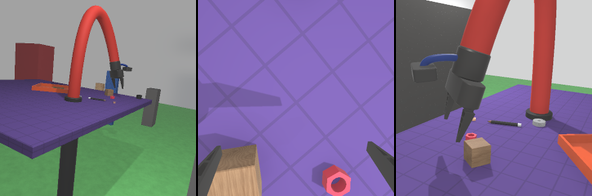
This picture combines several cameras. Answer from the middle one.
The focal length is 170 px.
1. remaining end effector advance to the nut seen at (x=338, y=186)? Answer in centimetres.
3.7 centimetres ahead.
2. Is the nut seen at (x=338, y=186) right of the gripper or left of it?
For the nut seen at (x=338, y=186), it's right.
